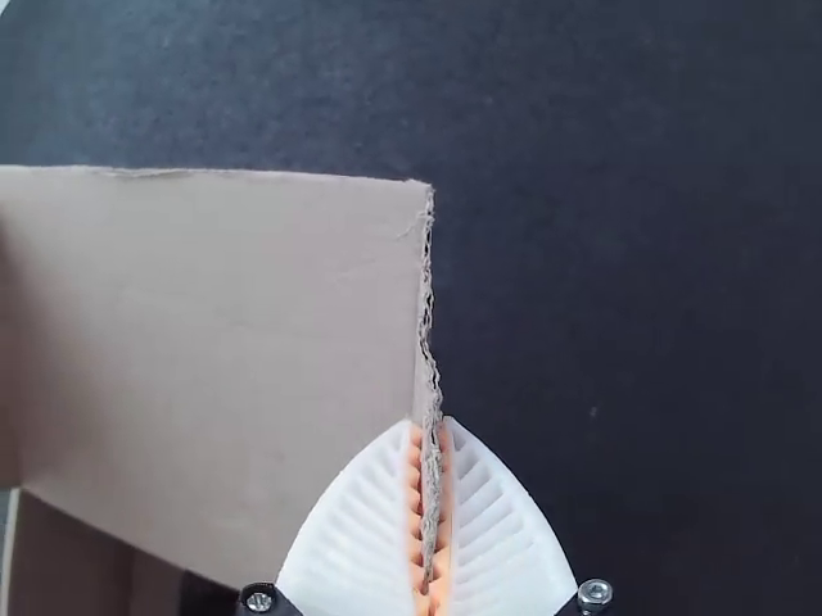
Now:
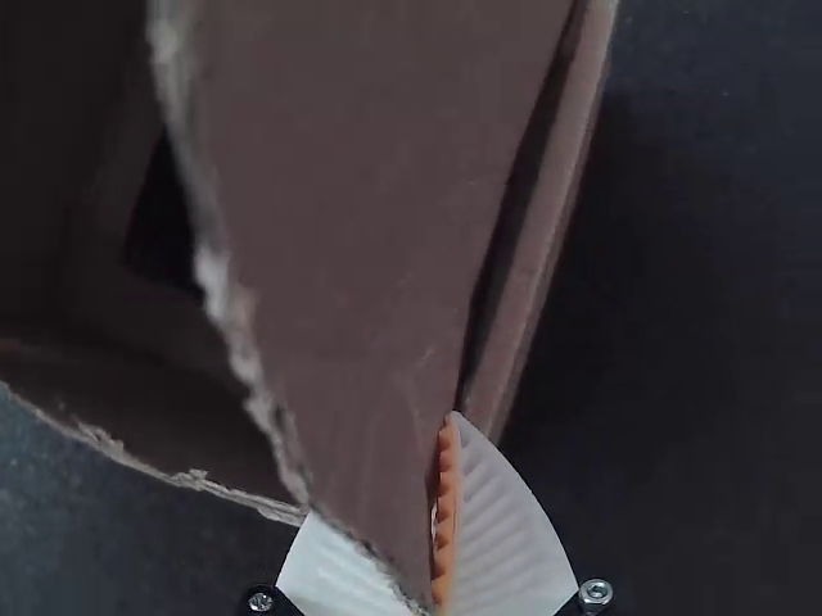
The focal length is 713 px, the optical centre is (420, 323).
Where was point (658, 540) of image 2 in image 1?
out of view
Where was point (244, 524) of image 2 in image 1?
out of view
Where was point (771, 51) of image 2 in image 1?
[630, 560]
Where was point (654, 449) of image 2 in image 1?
out of view
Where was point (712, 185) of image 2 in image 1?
out of view
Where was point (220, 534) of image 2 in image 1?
out of view
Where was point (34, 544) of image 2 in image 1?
out of view
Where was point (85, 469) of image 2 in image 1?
out of view
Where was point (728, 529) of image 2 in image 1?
out of view
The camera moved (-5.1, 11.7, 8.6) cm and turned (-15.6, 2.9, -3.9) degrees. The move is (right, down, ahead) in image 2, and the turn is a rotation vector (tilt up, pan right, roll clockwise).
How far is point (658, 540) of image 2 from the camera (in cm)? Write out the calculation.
In image 1: out of view, so can't triangulate
Depth by eye ≈ 19.3 cm
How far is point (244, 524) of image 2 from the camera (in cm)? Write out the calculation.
In image 1: out of view, so can't triangulate
Depth by eye ≈ 21.7 cm
